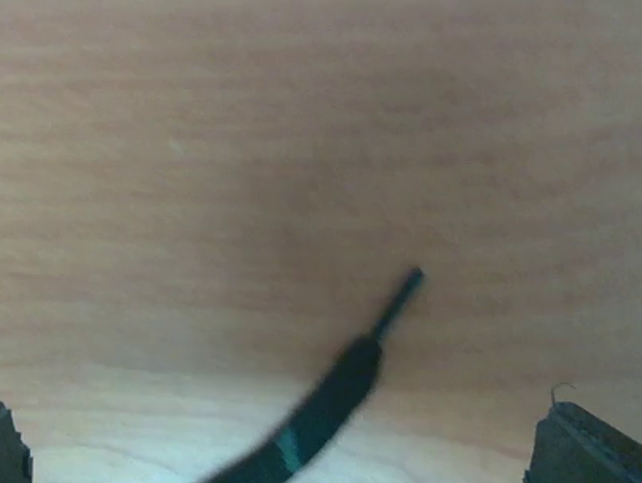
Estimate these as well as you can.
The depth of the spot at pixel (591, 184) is one hundred forty-one millimetres.
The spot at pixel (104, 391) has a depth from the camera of one hundred fifty-two millimetres.
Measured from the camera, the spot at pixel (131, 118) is one hundred fifty-two millimetres away.
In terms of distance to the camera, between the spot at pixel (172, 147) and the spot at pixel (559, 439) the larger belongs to the spot at pixel (172, 147).
